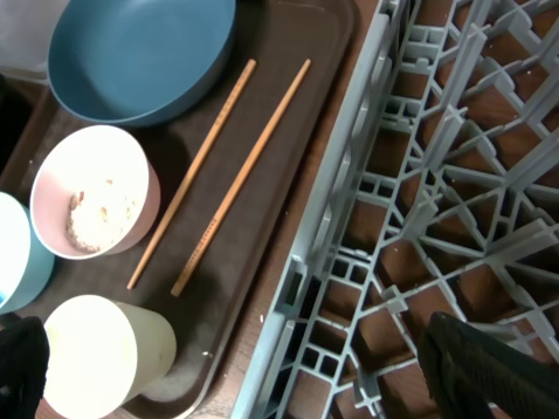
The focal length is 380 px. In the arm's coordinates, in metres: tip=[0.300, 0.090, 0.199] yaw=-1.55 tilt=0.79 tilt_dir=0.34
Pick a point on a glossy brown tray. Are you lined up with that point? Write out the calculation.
Glossy brown tray: at (292, 31)
Spot straight below the gripper: (311, 339)
Error right in the image ≈ -0.001 m
Error up in the image ≈ 0.275 m
Image right, in the arm's axes = (cos(yaw), sin(yaw)) = (cos(-1.55), sin(-1.55)) = (0.021, -1.000)
Image up, in the arm's axes = (-sin(yaw), cos(yaw)) = (1.000, 0.021)
Move = error right * image right + error up * image up = -0.001 * (0.021, -1.000) + 0.275 * (1.000, 0.021) = (0.275, 0.007) m
Goal = tip + move = (0.300, 0.090) + (0.275, 0.007) = (0.575, 0.097) m
Distance to move = sqrt(0.275^2 + 0.007^2) = 0.275 m
Lined up (within 0.02 m)? 0.275 >= 0.02, so no
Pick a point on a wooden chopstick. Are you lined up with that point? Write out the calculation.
Wooden chopstick: at (216, 220)
Spot straight below the gripper: (311, 339)
Error right in the image ≈ -0.074 m
Error up in the image ≈ 0.095 m
Image right, in the arm's axes = (cos(yaw), sin(yaw)) = (cos(-1.55), sin(-1.55)) = (0.021, -1.000)
Image up, in the arm's axes = (-sin(yaw), cos(yaw)) = (1.000, 0.021)
Move = error right * image right + error up * image up = -0.074 * (0.021, -1.000) + 0.095 * (1.000, 0.021) = (0.093, 0.076) m
Goal = tip + move = (0.300, 0.090) + (0.093, 0.076) = (0.393, 0.166) m
Distance to move = sqrt(0.093^2 + 0.076^2) = 0.120 m
Lined up (within 0.02 m)? 0.120 >= 0.02, so no
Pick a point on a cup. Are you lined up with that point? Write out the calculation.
Cup: at (112, 343)
Spot straight below the gripper: (311, 339)
Error right in the image ≈ -0.114 m
Error up in the image ≈ -0.004 m
Image right, in the arm's axes = (cos(yaw), sin(yaw)) = (cos(-1.55), sin(-1.55)) = (0.021, -1.000)
Image up, in the arm's axes = (-sin(yaw), cos(yaw)) = (1.000, 0.021)
Move = error right * image right + error up * image up = -0.114 * (0.021, -1.000) + (-0.004) * (1.000, 0.021) = (-0.006, 0.114) m
Goal = tip + move = (0.300, 0.090) + (-0.006, 0.114) = (0.294, 0.204) m
Distance to move = sqrt((-0.006)^2 + 0.114^2) = 0.114 m
Lined up (within 0.02 m)? 0.114 >= 0.02, so no
